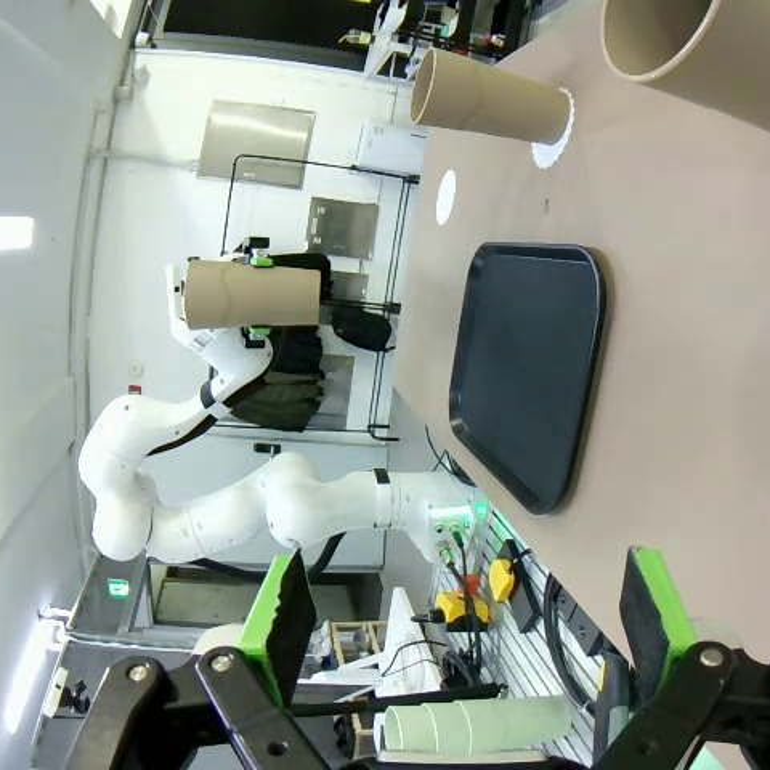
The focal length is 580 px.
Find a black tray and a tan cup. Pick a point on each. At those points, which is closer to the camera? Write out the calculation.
Black tray: pixel (533, 316), depth ≈ 62.4 cm
Tan cup: pixel (466, 95), depth ≈ 52.4 cm
Comparison: 52.4 < 62.4
Closer to the camera: tan cup
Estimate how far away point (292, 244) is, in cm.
409.8
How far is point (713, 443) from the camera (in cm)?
36.3
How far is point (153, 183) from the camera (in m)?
3.667
